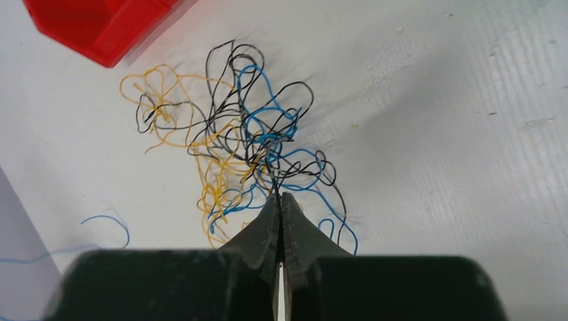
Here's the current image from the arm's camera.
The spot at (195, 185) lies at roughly 35.3 centimeters from the camera.
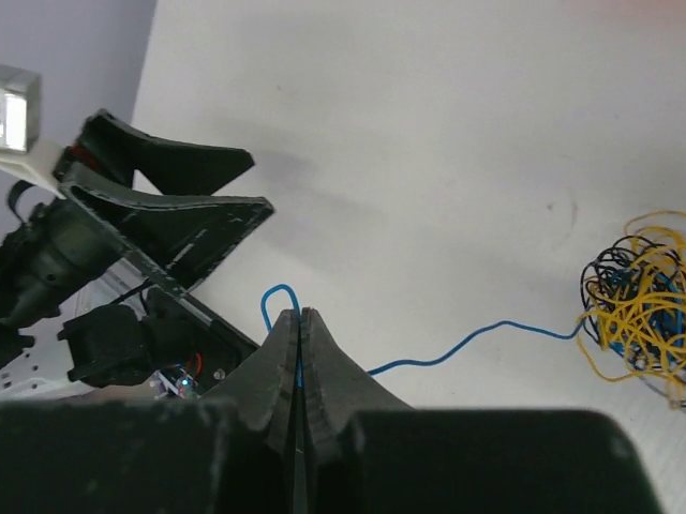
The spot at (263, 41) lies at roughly 51.2 centimeters from the camera.
